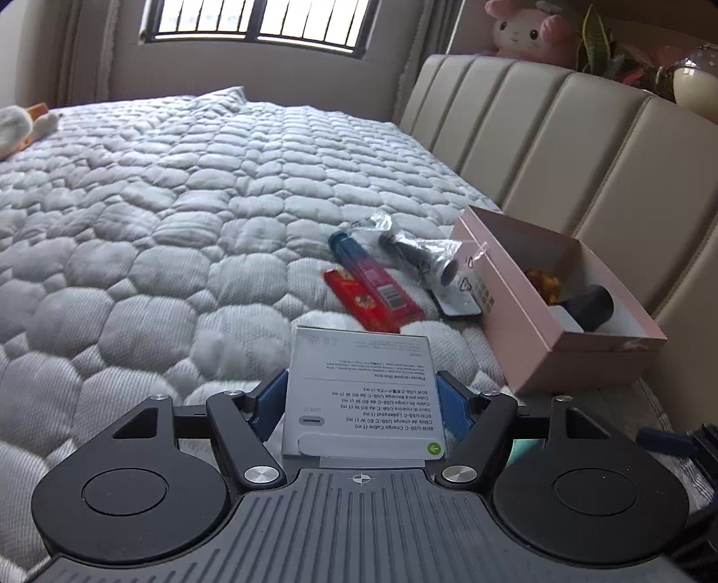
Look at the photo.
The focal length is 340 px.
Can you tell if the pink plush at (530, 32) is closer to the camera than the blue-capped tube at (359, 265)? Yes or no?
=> no
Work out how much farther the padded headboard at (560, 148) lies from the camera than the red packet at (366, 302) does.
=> My estimate is 18.7 centimeters.
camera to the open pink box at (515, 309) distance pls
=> Its depth is about 24.6 centimeters.
